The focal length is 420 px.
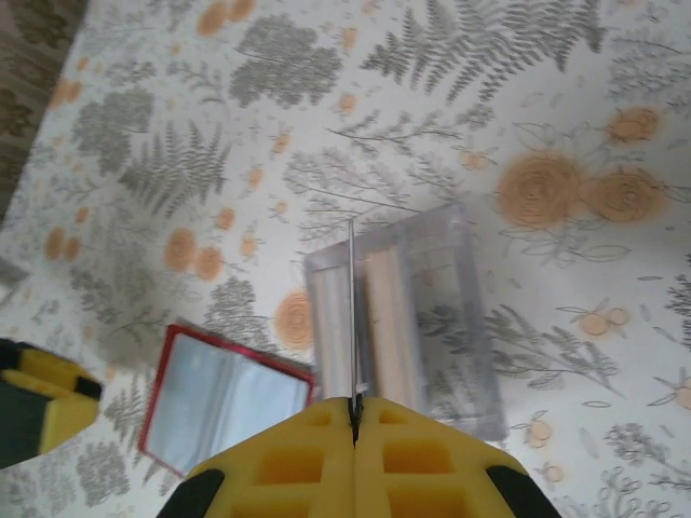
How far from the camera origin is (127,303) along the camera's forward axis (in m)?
0.392

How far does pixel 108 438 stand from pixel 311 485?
1.286ft

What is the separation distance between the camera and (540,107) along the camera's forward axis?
0.245 metres

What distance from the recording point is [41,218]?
1.662 feet

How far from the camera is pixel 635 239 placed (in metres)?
0.209

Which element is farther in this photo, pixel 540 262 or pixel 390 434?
pixel 540 262

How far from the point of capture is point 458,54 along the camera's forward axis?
0.911 ft

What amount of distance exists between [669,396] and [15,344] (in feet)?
1.352

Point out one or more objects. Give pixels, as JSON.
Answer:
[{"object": "clear case", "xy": [464, 356]}]

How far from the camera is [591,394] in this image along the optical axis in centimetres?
20.5

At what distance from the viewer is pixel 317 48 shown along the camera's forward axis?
0.341 meters

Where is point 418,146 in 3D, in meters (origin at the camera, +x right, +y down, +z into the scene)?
(0.046, -0.074, 0.278)

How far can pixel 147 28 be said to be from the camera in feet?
1.567

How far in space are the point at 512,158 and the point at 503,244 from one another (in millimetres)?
52

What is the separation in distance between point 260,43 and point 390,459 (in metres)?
0.391

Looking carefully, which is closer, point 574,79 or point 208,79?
point 574,79

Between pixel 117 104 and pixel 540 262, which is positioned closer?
pixel 540 262

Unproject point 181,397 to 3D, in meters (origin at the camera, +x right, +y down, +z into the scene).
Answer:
(-0.129, 0.107, 0.324)
